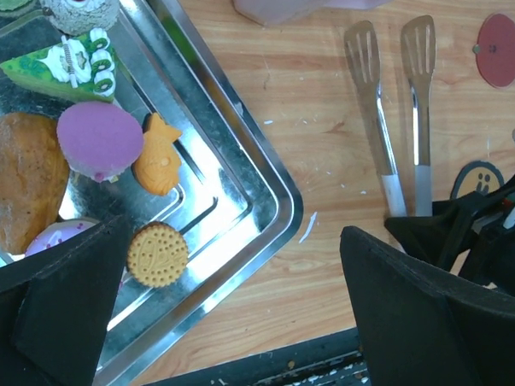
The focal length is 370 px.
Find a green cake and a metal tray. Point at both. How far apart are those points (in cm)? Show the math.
Green cake: at (67, 72), depth ≈ 23.8 cm
Metal tray: at (232, 207), depth ≈ 32.4 cm
Gap across the image ≈ 14.2 cm
Depth gap = 32.4 − 23.8 = 8.6 cm
Total distance = √(gap across the image² + depth gap²) = √(14.2² + 8.6²) = 16.6 cm
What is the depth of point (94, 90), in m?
0.250
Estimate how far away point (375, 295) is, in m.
0.113
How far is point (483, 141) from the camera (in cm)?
43.2
